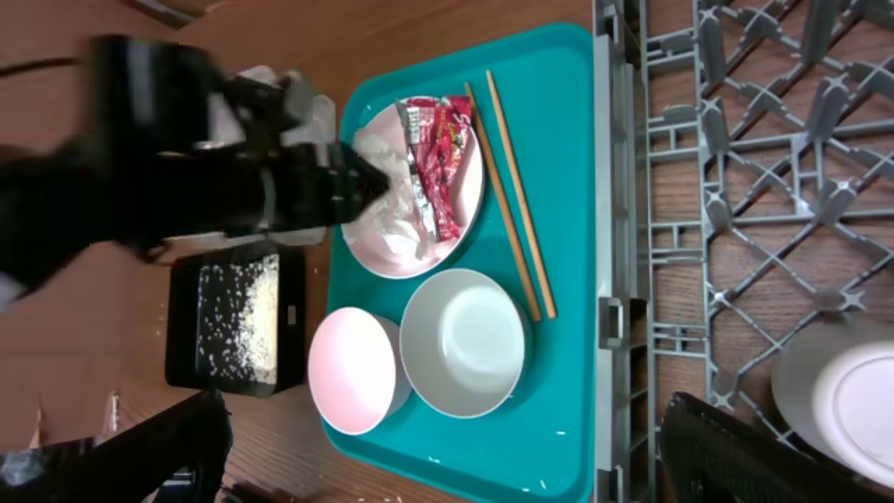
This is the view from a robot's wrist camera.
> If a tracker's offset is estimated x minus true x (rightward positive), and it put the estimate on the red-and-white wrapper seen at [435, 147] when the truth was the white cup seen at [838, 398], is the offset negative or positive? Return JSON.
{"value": "negative"}
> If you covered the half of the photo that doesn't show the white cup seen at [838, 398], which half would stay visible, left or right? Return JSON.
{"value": "right"}
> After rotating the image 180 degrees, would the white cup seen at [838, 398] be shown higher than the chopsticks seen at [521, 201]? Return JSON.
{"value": "yes"}
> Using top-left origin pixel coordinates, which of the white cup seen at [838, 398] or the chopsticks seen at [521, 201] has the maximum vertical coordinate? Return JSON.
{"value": "the white cup"}
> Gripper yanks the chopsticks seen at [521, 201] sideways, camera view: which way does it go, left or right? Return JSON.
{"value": "left"}
